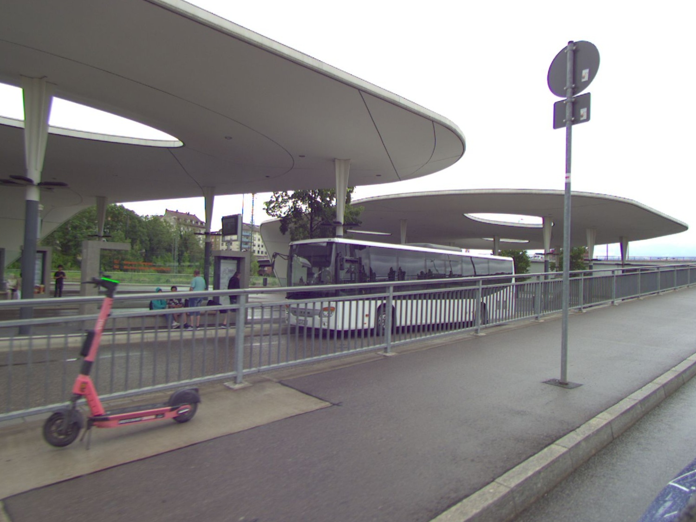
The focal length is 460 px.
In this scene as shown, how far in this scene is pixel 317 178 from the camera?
2415 cm

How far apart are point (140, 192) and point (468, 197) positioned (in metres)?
21.9

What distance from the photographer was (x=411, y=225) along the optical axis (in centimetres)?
4570

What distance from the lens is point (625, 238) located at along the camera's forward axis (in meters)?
49.0

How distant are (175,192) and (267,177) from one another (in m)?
9.04

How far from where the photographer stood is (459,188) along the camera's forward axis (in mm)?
30962

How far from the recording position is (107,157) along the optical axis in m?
21.3

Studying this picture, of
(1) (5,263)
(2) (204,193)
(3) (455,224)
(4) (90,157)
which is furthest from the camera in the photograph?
(3) (455,224)

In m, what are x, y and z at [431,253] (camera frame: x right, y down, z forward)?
(3.11, -0.26, 17.62)

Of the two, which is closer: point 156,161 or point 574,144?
point 574,144

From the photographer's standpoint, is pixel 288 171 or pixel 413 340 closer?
pixel 413 340

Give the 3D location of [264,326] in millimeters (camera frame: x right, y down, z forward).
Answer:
(-2804, 2124, 15342)

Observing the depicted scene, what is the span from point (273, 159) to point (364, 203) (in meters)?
16.4

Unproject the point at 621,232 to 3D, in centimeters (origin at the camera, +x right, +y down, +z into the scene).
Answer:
(2663, -268, 4716)

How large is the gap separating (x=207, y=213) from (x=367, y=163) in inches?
434

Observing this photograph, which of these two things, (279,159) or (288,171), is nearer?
(279,159)

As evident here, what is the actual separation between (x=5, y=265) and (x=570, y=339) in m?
42.8

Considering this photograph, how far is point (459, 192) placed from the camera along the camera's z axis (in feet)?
102

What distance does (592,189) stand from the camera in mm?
31339

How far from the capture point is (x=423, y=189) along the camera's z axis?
32319 mm

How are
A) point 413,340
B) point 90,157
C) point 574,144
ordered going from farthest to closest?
point 90,157, point 413,340, point 574,144

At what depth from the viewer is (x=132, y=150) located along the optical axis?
2092 cm

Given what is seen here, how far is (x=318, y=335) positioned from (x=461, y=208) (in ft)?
71.9
